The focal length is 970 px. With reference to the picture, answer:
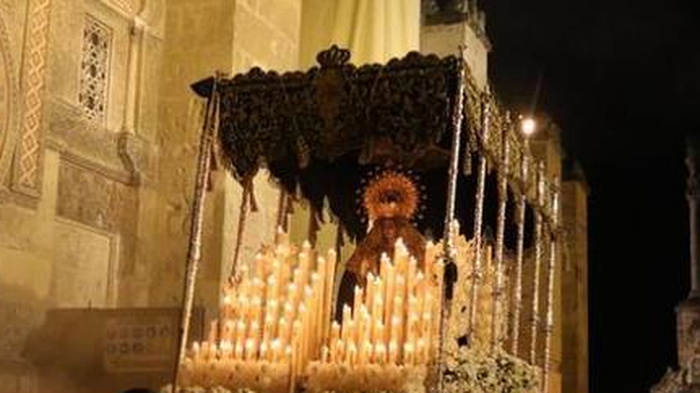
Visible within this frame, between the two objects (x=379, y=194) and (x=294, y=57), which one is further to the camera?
(x=294, y=57)

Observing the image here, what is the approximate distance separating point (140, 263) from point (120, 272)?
0.27 metres

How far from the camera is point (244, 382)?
307 inches

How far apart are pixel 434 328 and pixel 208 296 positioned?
5104mm

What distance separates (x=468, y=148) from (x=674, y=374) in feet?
73.7

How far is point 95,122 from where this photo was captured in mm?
11958

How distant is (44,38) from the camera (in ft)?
36.2

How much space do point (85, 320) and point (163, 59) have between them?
13.2ft

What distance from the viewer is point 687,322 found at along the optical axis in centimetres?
2955

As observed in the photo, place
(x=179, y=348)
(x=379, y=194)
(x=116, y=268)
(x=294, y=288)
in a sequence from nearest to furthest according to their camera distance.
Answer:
(x=179, y=348) → (x=294, y=288) → (x=379, y=194) → (x=116, y=268)

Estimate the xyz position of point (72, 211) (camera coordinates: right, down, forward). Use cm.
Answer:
(-327, 19, 1143)

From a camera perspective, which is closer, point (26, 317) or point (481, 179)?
point (481, 179)

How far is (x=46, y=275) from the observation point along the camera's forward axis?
424 inches

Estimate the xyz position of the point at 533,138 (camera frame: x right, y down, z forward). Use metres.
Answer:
(4.10, -1.28, 21.73)

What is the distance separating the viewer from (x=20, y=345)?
10.4m

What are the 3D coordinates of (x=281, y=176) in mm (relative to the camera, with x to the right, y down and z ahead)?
(-727, -212, 10356)

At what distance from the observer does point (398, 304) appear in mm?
7862

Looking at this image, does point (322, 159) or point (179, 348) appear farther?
point (322, 159)

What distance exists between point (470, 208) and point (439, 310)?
3.71 m

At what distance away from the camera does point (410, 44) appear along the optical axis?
13930 millimetres

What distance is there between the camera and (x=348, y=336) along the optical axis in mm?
7734

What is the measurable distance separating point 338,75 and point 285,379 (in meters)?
2.67

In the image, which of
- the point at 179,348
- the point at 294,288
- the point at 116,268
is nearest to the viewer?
the point at 179,348
